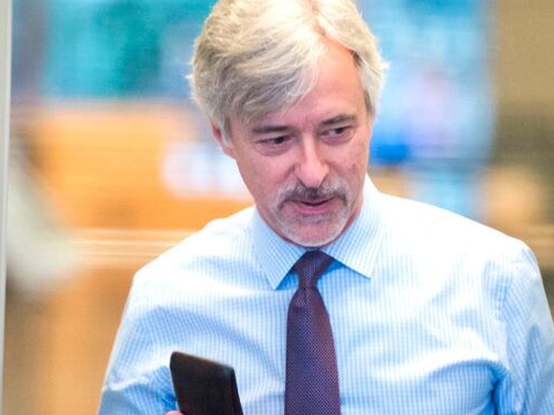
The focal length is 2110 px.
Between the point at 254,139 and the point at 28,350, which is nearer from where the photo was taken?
the point at 254,139

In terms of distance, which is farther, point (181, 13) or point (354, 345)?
point (181, 13)

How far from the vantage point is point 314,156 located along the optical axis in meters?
3.48

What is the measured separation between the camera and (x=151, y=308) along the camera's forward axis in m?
3.86

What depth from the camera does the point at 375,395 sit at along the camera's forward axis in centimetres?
363

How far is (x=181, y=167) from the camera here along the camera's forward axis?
4.78m

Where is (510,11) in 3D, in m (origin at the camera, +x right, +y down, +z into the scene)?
(0.51, -0.43, 4.62)

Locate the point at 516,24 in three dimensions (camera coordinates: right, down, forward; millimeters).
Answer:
(525, -401, 4632)

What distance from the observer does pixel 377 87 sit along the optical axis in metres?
3.70

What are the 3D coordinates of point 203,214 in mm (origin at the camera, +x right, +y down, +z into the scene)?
(-168, 15, 4802)

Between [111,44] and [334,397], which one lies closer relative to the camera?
[334,397]

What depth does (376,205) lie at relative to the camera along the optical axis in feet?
12.7

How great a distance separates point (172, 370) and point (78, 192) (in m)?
1.68

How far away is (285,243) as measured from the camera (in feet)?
12.4

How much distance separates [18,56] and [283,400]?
1406 mm

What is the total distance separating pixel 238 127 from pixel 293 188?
0.23m

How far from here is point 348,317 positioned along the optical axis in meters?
3.73

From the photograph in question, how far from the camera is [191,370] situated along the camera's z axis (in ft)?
9.96

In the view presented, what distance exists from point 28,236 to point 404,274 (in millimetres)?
1318

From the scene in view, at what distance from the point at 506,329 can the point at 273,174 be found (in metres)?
0.49

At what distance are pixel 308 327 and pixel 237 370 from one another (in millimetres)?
197
